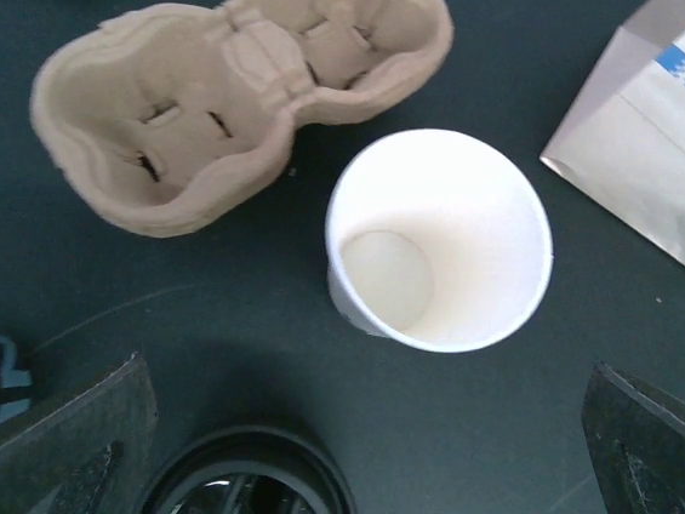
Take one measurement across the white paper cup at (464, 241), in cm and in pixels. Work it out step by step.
Actual size ≈ 8.8 cm
Endpoints: (326, 241), (551, 241)
Apparent size = 551 - 326 = 225 px
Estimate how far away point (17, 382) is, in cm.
20.5
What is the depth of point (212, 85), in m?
0.26
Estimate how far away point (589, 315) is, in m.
0.30
